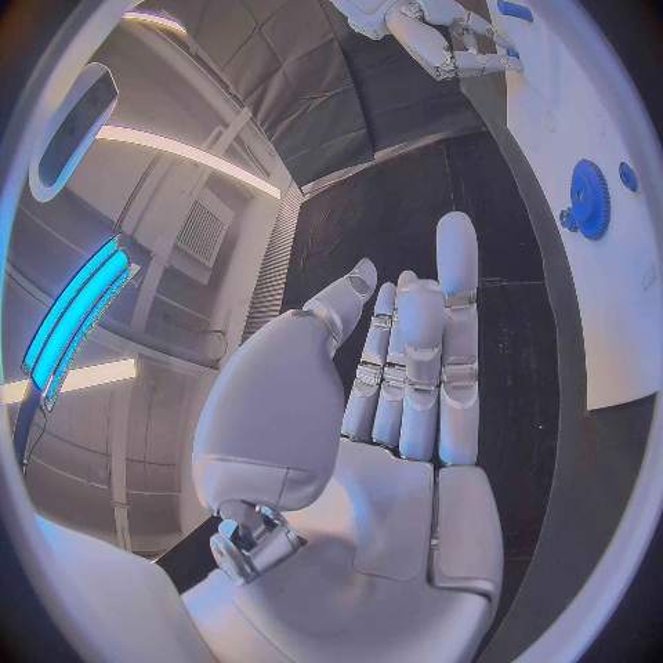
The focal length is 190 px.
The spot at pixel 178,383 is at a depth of 135.2 cm.
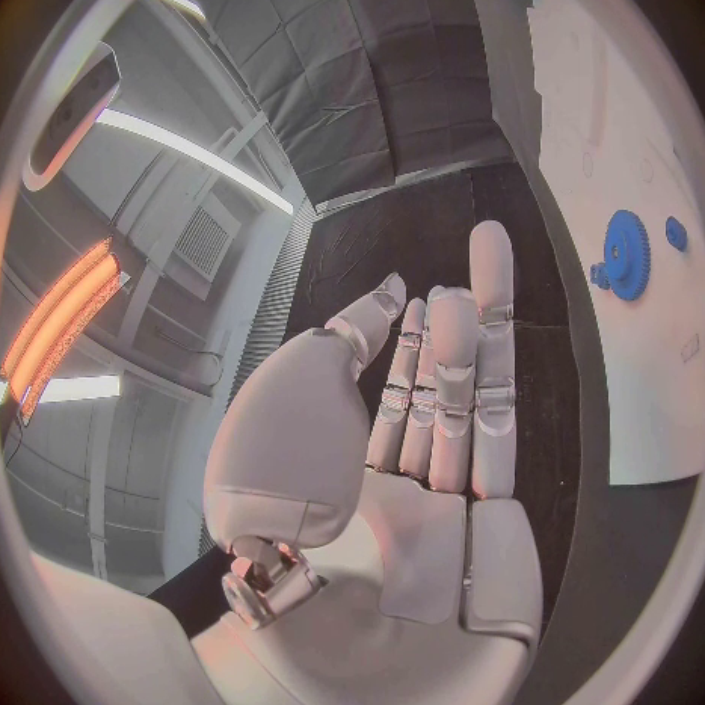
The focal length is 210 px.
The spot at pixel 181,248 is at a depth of 135.2 cm.
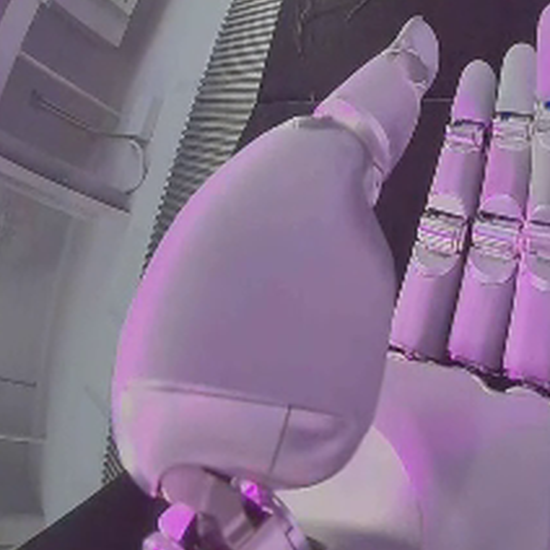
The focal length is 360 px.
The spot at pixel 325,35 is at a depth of 94.8 cm.
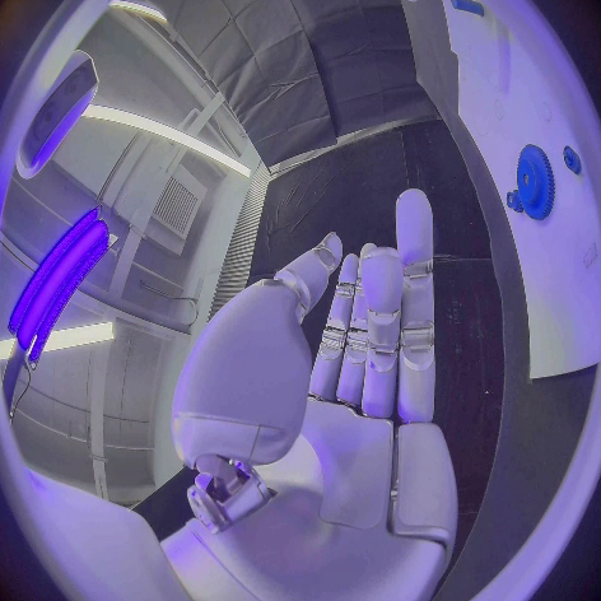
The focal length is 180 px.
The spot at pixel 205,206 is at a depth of 185.3 cm.
